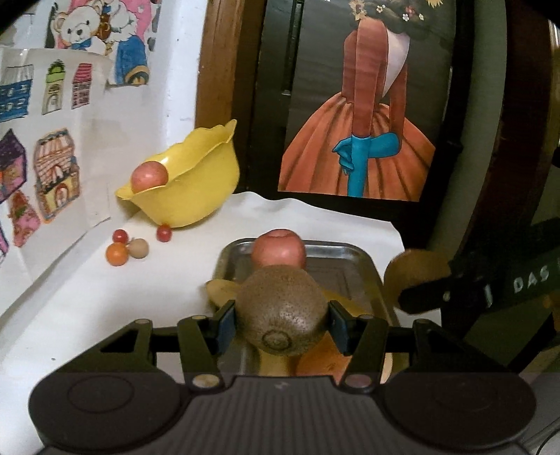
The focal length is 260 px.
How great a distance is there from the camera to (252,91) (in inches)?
24.43

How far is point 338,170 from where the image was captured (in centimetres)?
80.7

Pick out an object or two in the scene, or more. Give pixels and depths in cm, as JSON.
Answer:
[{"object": "kiwi", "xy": [281, 313], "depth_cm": 12.4}]

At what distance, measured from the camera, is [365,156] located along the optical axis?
79.5 centimetres

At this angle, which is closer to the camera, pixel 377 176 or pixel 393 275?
pixel 393 275

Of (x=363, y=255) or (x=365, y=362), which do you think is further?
(x=363, y=255)

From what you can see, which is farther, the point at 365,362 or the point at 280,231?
the point at 280,231

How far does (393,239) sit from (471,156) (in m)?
0.702

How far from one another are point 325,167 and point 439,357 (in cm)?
78.5

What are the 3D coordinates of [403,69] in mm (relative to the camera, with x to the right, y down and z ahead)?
(396, -570, 640)

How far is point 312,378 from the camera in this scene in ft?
0.197

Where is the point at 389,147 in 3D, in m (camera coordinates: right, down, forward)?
(0.365, -0.326, 0.791)

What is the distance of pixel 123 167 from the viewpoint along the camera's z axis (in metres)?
0.363

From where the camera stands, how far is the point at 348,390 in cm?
5.6

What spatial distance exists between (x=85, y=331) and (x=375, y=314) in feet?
1.037

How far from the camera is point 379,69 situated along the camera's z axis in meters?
0.636

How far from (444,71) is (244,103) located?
2.464 feet

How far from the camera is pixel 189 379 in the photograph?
58 mm
